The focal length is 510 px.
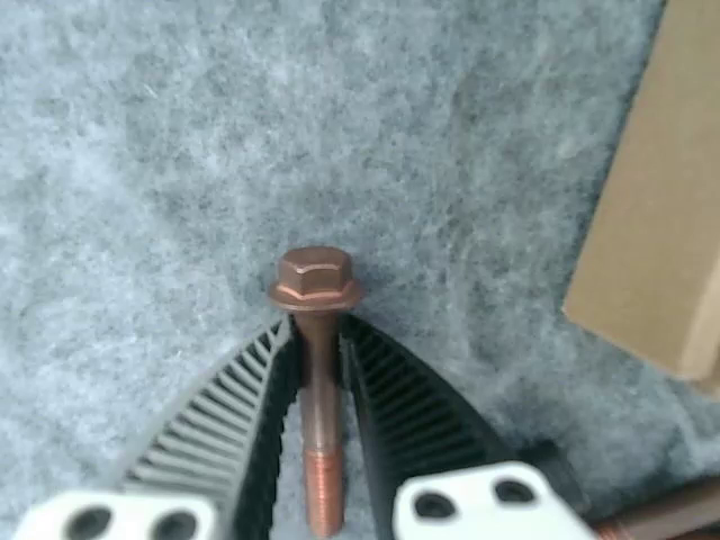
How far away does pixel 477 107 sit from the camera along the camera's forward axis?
11.3 cm

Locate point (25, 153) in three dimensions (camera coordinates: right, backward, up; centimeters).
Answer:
(-7.3, -11.2, 2.6)

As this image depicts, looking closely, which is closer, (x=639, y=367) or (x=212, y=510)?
(x=212, y=510)

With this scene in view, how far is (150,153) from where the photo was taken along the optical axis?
0.371 feet

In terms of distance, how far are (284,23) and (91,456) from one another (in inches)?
4.39

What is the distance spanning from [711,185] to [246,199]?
0.289ft

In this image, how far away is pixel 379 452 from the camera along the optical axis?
0.083 meters

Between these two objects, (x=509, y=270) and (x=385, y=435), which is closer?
(x=385, y=435)

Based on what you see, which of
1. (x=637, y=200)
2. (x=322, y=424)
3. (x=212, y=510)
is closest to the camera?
(x=212, y=510)

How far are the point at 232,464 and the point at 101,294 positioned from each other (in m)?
0.060

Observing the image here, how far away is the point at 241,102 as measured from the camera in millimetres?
112

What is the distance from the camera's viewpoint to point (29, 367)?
121 mm

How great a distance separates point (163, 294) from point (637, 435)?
0.399 feet

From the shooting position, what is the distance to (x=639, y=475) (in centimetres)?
13.1

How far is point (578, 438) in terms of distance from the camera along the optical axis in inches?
5.05

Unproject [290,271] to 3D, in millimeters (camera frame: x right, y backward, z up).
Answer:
(-14, -102, 0)

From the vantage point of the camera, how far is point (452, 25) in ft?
0.362

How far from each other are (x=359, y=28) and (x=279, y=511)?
0.117 metres

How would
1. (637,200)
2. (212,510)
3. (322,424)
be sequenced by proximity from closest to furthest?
(212,510) < (637,200) < (322,424)

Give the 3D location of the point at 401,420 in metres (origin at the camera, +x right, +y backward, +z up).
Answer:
(0.007, -0.089, -0.026)

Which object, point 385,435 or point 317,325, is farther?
point 317,325

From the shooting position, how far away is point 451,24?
11.0 cm
